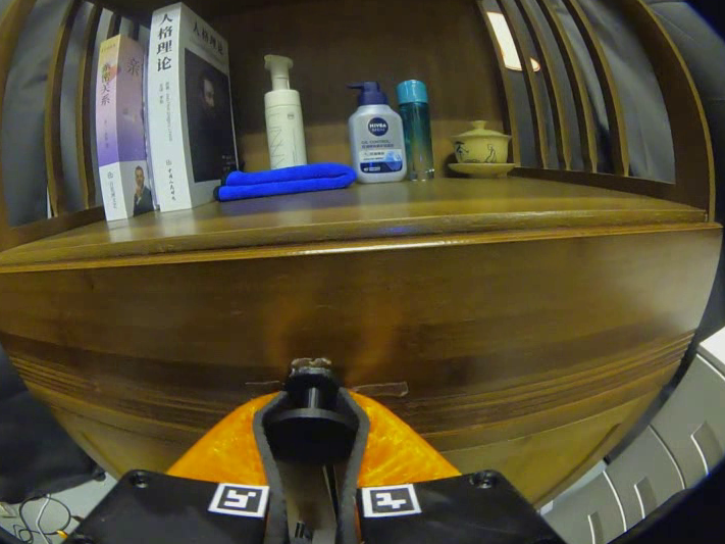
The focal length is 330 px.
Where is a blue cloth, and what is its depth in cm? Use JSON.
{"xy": [318, 177], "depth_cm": 31.3}
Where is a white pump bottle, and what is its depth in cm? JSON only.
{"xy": [287, 148], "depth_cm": 35.2}
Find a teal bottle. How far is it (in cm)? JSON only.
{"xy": [414, 100], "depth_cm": 32.2}
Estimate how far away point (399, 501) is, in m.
0.06
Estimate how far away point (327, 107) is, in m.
0.42
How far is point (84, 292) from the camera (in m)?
0.15
